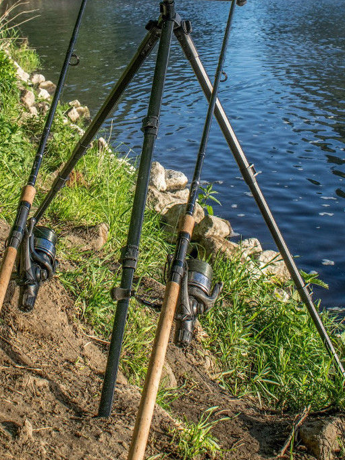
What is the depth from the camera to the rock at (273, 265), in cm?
568.4
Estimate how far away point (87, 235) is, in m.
4.39
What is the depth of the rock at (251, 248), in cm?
605.9
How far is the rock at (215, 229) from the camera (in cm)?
584.0
